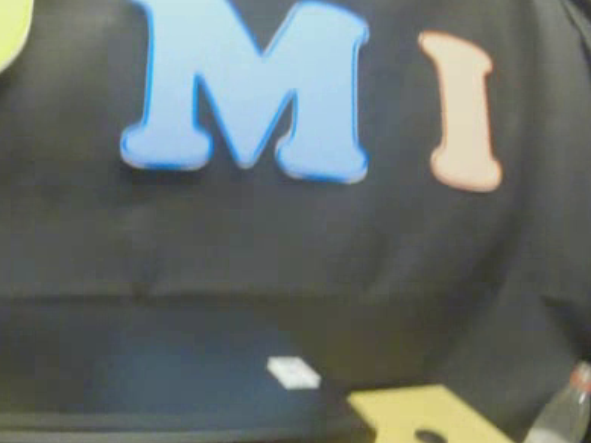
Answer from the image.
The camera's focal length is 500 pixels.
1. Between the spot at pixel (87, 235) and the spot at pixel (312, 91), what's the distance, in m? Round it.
0.39 m.
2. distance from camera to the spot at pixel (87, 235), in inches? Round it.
22 in.
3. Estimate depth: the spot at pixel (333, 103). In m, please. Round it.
0.71 m.
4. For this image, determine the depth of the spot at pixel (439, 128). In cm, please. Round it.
80 cm.
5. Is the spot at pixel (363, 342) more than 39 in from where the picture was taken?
No.
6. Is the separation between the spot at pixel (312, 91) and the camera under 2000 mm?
Yes.
